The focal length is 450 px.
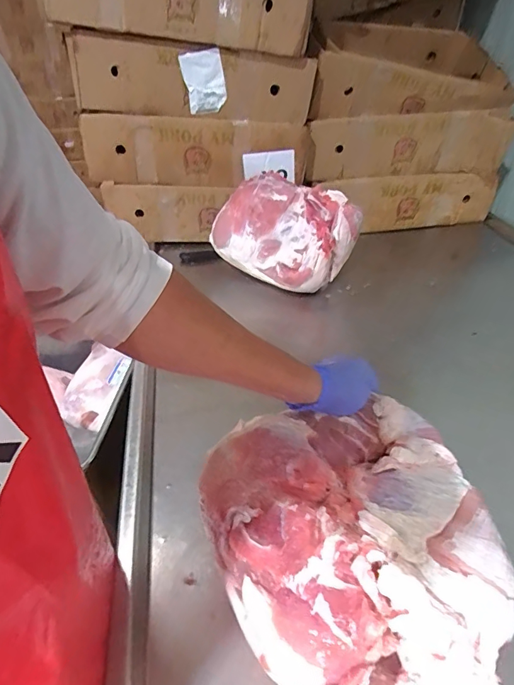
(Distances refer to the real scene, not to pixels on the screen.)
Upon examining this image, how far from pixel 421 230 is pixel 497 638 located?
1.266 m

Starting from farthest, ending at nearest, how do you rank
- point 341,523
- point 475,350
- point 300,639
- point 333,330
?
point 333,330 > point 475,350 > point 341,523 > point 300,639

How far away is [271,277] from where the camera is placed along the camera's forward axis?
1062 mm

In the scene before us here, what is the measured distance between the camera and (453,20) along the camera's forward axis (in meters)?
1.395

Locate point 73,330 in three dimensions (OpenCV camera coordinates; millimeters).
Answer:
(-160, -11, 391)

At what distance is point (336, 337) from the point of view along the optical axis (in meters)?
1.038

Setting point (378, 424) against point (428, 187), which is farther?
point (428, 187)

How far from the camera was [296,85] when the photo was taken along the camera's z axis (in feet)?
3.566

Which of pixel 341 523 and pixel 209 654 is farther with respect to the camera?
pixel 209 654

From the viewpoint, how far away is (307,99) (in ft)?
3.634

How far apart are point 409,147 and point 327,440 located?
3.461ft

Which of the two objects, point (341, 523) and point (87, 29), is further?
point (87, 29)

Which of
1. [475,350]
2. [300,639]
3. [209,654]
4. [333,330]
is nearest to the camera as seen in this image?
[300,639]

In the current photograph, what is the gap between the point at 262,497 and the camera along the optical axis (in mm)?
458

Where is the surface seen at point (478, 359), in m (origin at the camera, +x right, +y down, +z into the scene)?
(0.454, 0.034, 0.919)

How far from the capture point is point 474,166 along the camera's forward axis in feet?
3.971

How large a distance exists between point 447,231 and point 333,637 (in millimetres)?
1349

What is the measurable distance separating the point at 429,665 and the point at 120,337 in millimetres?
378

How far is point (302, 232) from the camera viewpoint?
1.035 m

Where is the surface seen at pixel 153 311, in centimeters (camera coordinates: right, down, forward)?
(-9.7, -2.9, 41.9)

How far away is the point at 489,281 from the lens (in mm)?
1150

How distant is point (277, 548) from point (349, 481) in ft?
0.334

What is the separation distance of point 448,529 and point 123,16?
3.629 feet
